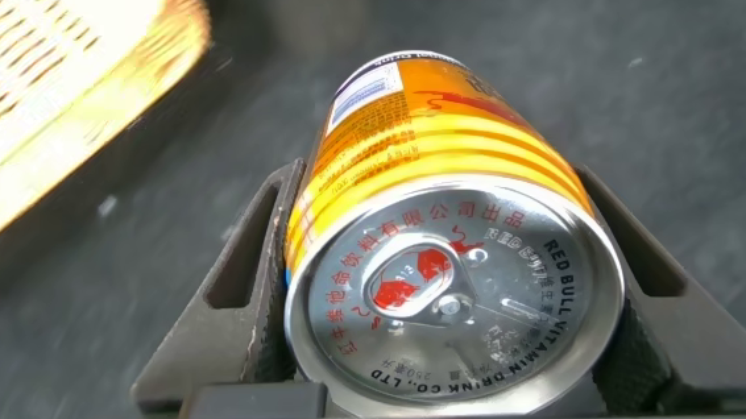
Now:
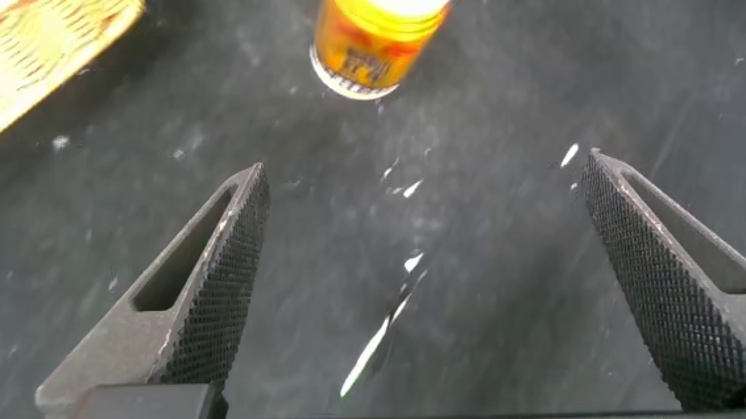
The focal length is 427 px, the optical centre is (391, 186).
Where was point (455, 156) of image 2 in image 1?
hidden
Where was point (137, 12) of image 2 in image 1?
[199, 52]
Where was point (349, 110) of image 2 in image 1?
hidden
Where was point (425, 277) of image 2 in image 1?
hidden
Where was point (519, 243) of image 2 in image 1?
hidden
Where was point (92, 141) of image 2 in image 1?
[142, 209]
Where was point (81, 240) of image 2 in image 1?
[125, 313]
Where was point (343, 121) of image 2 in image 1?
hidden
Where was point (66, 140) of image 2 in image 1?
[114, 204]
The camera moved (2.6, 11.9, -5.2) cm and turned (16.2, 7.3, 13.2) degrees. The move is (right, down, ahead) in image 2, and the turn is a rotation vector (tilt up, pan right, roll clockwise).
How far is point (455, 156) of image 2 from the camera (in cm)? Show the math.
In image 1: hidden, so can't triangulate
Estimated depth ≈ 28.9 cm
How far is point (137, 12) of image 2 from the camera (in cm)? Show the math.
In image 1: (199, 52)
Lens distortion: small
Without the rotation = (199, 52) rotated by (-16.2, -7.3, -13.2) degrees = (124, 226)
Disparity in y = 226 − 12 = 214 px
Pixels from centre = 226 − 186 = 40 px
Depth = (focal length × move down − pixels from centre × move ahead) ÷ disparity = (427 × 11.9 − 40 × (-5.2)) ÷ 214 = (5081.3 − (-208)) ÷ 214 = 5289.3 ÷ 214 = 24.7 cm
